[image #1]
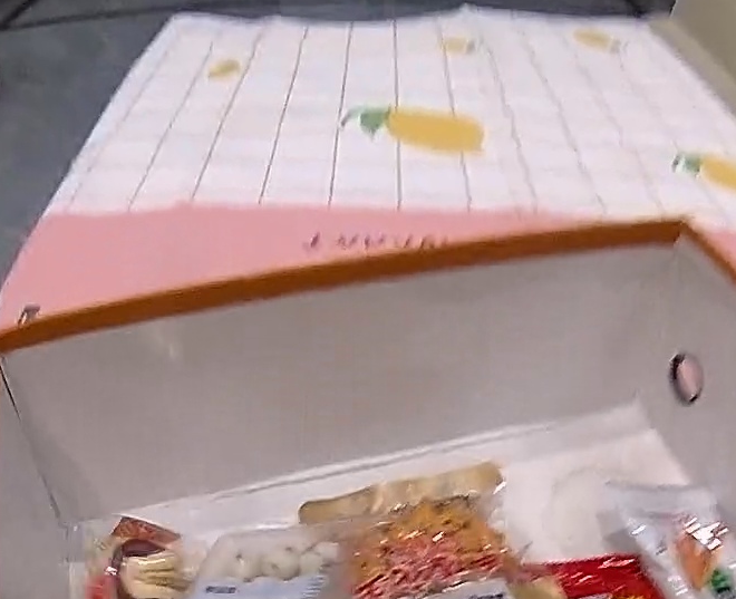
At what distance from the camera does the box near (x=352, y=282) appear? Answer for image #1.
Approx. 12.3in
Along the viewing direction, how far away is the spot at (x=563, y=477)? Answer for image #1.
Approx. 14.6in
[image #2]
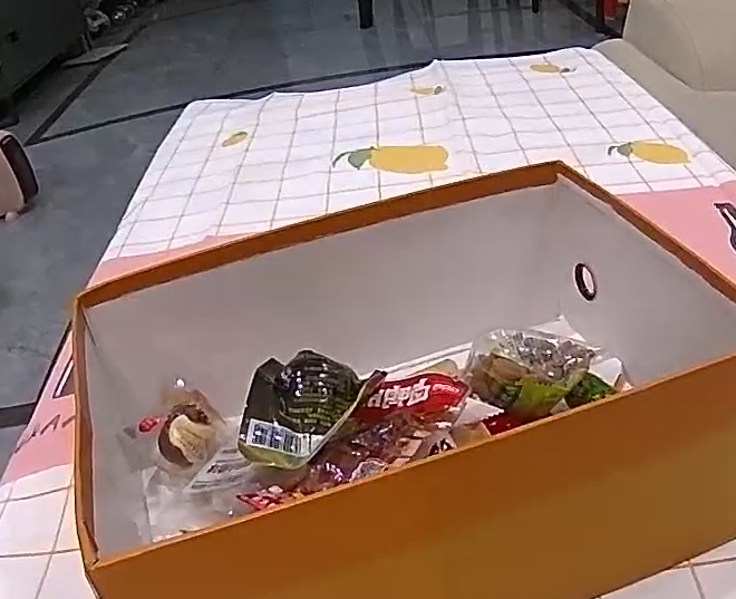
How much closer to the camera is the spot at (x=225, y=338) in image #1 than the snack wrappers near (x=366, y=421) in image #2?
4.0in
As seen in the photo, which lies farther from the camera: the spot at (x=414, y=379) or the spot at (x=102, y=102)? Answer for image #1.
The spot at (x=102, y=102)
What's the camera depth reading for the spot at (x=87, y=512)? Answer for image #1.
Approx. 13.4in
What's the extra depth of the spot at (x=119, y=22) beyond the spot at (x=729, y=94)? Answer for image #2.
Approx. 135.0in
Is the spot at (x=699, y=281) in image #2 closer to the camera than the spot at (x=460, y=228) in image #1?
Yes
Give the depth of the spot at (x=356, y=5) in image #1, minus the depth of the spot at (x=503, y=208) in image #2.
76.0in
